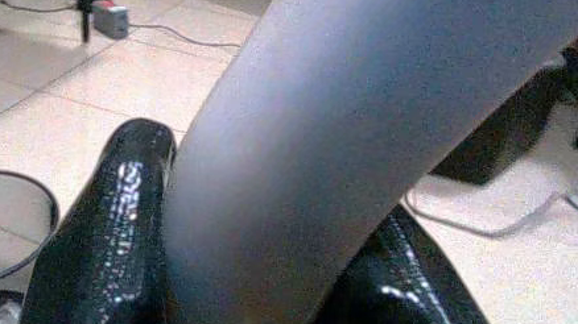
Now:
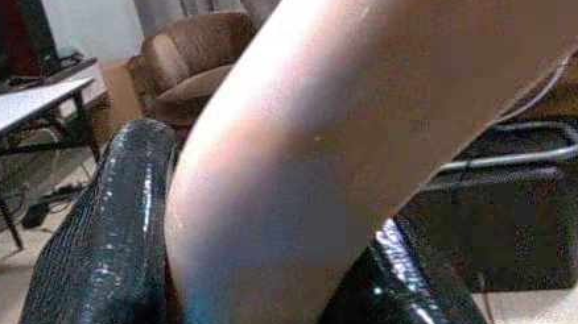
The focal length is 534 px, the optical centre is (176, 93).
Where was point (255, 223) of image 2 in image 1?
moved
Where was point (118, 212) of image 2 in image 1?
on the gripper
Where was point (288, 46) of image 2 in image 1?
moved
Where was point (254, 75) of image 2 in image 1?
moved
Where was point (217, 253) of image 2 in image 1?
moved
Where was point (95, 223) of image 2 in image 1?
on the gripper
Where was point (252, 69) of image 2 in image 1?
moved
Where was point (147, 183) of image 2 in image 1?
on the gripper
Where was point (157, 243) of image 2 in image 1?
on the gripper
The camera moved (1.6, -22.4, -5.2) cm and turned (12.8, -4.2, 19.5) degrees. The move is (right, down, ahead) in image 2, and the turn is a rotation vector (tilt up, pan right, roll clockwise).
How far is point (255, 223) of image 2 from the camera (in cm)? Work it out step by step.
Match in image 1: it moved, so can't triangulate
Depth ~ 5.8 cm
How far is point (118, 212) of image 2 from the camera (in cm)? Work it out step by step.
Match in image 1: it moves with the camera, so can't triangulate
Depth ~ 6.2 cm
